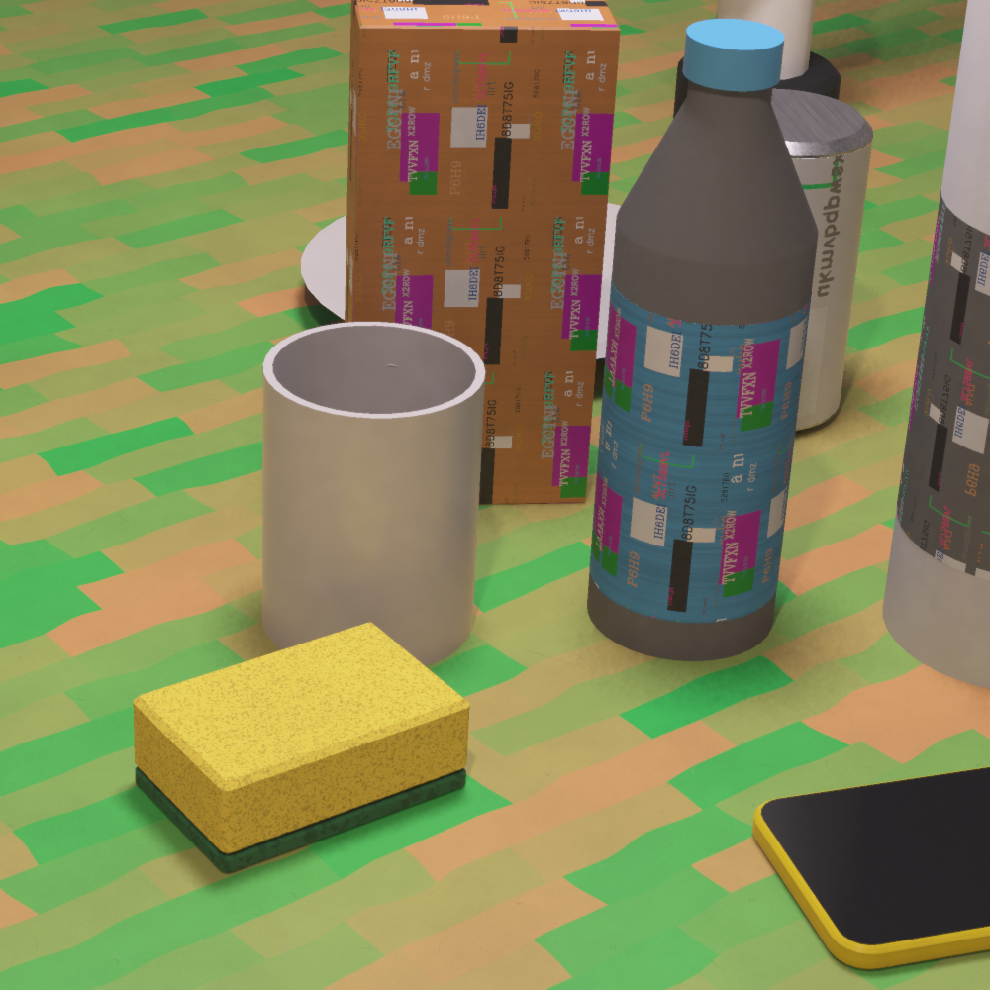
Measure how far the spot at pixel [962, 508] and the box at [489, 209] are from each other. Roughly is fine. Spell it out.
Nineteen centimetres.
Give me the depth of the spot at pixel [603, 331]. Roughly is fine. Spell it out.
One hundred six centimetres.
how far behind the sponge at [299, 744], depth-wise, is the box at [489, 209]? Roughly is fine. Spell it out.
Fourteen centimetres.
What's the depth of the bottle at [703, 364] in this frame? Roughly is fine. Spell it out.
Seventy-nine centimetres.
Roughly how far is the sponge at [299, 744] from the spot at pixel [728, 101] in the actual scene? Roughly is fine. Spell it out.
Twenty-three centimetres.
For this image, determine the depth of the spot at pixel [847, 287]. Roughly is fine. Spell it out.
Ninety-seven centimetres.
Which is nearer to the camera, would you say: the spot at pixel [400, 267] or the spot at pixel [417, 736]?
The spot at pixel [417, 736].
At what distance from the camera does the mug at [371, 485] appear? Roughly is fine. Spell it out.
Seventy-nine centimetres.
